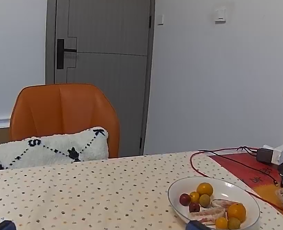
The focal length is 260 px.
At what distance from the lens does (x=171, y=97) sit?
6.459 ft

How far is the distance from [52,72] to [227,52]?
1.277m

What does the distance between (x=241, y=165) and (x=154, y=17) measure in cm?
167.8

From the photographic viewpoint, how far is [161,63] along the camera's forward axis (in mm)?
2080

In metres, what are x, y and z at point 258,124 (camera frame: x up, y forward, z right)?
(-0.025, 1.224, 0.603)

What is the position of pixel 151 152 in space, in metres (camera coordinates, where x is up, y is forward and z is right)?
(-0.327, 2.260, 0.093)

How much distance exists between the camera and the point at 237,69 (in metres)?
1.345

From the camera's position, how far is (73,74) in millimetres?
1971

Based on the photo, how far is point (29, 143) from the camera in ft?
2.927

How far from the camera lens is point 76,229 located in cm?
42.0

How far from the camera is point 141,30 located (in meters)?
2.133

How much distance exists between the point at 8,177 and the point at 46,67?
1451 millimetres

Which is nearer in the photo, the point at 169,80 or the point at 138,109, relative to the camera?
the point at 169,80

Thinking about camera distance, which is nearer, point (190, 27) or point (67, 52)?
point (190, 27)

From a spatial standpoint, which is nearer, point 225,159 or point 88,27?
point 225,159

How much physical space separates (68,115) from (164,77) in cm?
110.0

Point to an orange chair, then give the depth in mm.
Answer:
[63,117], 1102 mm

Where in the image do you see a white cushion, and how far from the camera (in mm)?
[49, 152], 917 mm

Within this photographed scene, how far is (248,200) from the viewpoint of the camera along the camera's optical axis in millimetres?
526
